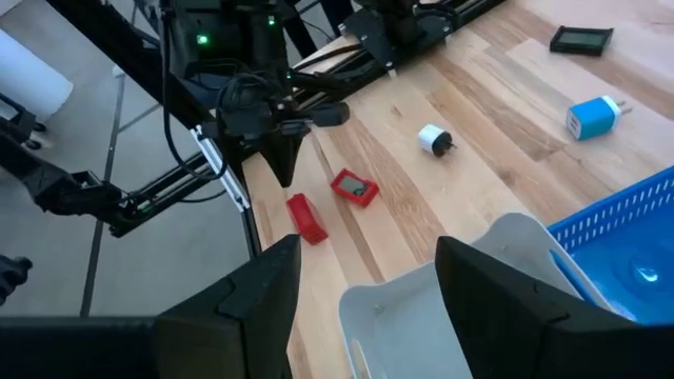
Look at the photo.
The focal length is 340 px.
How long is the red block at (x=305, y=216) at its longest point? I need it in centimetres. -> 7.6 centimetres, roughly.
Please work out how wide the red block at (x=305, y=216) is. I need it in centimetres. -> Just about 3.4 centimetres.
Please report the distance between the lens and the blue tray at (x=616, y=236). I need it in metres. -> That's 0.326 metres.
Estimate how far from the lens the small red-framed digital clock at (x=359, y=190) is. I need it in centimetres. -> About 46.8 centimetres.
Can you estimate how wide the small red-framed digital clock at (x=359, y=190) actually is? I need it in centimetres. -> I'd say 3.6 centimetres.
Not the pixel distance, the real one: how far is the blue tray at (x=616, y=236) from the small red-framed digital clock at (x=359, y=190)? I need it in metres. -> I get 0.282 metres.
